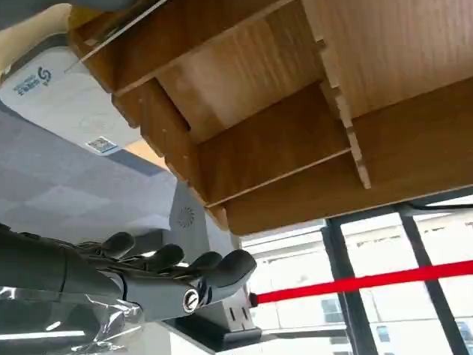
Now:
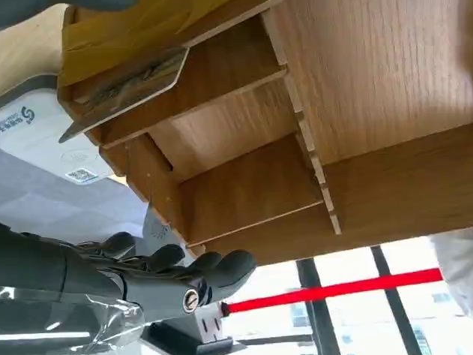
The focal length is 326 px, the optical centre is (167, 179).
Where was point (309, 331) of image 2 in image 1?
[343, 326]
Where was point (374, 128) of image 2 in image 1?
[408, 72]
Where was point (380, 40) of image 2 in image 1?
out of view
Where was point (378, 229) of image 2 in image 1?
[413, 181]
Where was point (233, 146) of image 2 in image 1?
[252, 100]
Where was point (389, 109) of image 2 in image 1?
[426, 48]
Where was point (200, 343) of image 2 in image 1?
[227, 331]
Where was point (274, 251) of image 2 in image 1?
[298, 210]
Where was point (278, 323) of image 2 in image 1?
[309, 316]
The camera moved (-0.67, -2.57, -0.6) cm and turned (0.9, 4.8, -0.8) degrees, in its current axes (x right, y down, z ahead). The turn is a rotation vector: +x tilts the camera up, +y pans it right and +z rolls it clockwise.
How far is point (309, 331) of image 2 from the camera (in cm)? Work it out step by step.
Match in image 1: (343, 326)
Lens distortion: small
Corrected for the turn = (343, 326) rotated by (-0.9, -4.8, 0.8) degrees = (308, 328)
Disparity in y = 328 − 331 = -3 px, too small to triangulate
Depth by eye ≈ 307.8 cm
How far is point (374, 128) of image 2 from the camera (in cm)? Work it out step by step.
Match in image 1: (408, 72)
Lens distortion: small
Corrected for the turn = (408, 72) rotated by (-0.9, -4.8, 0.8) degrees = (368, 86)
Disparity in y = 86 − 128 = -42 px
Pixels from centre = 86 − 179 = -93 px
Depth = (focal length × move down − pixels from centre × move ahead) / disparity = (326 × (-2.57) − (-93) × (-0.6)) / (-42) = (-837.82 − 55.8) / (-42) = -893.62 / (-42) = 21.3 cm
